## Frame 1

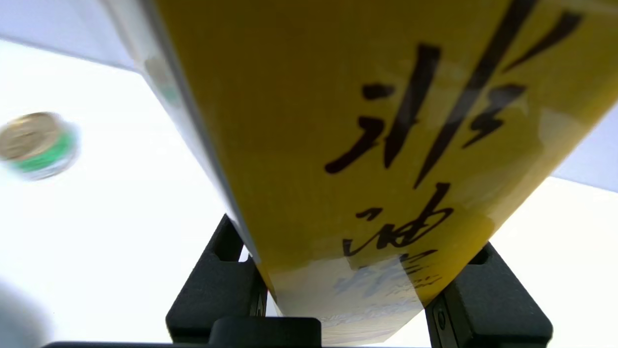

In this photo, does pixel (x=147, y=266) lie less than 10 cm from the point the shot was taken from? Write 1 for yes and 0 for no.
0
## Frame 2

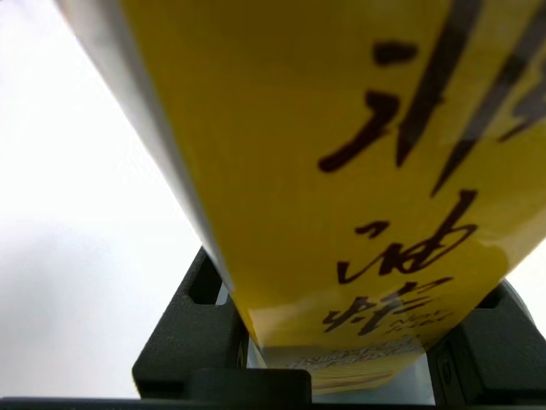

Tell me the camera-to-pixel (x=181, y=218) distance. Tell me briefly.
It's roughly 22.0 cm from the lens.
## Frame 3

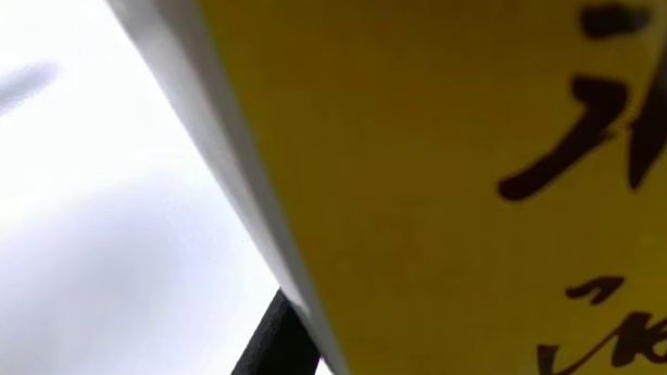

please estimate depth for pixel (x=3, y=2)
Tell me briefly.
48.8 cm.
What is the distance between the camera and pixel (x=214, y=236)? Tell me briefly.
Depth: 35.7 cm.
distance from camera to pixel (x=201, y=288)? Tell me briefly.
That's 34.2 cm.
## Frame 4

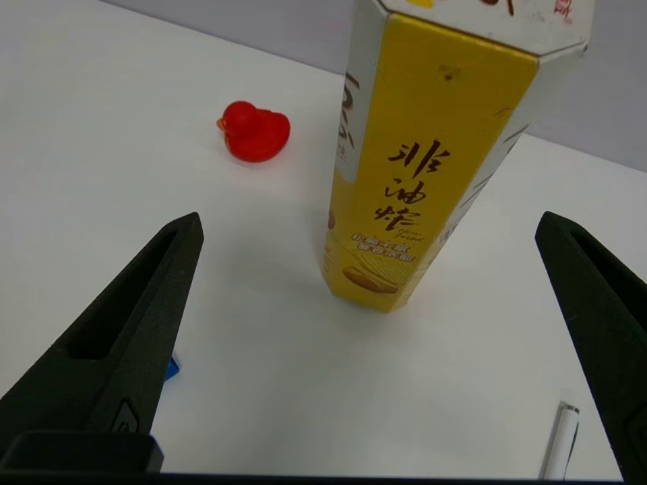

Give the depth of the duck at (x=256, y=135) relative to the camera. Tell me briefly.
Its depth is about 33.0 cm.
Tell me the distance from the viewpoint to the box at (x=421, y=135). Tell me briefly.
13.5 cm or so.
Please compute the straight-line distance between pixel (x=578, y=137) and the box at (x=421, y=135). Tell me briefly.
Roughly 28.3 cm in a straight line.
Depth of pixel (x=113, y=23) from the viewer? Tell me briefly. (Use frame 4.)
About 41.7 cm.
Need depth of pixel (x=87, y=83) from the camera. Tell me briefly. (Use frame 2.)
30.1 cm from the camera.
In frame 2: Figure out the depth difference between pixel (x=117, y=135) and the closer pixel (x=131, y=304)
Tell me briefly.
Roughly 6.4 cm.
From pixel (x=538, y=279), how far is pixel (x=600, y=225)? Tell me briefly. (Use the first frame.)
9.3 cm
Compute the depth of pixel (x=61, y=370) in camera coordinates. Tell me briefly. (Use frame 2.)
I'd say 19.2 cm.
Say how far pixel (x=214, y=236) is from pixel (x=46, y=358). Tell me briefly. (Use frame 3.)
Somewhere around 8.9 cm.
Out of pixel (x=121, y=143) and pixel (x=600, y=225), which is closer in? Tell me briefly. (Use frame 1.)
Pixel (x=600, y=225), I think.
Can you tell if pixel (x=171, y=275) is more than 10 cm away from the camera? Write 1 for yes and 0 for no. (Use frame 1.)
1
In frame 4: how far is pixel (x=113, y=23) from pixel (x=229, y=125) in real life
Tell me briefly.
Best guess: 20.6 cm.
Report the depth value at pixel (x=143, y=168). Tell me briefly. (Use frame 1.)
Somewhere near 35.6 cm.
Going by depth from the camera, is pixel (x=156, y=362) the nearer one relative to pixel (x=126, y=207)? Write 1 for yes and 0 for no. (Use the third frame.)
1
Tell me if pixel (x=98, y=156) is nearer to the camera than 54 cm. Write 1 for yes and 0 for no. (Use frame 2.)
1
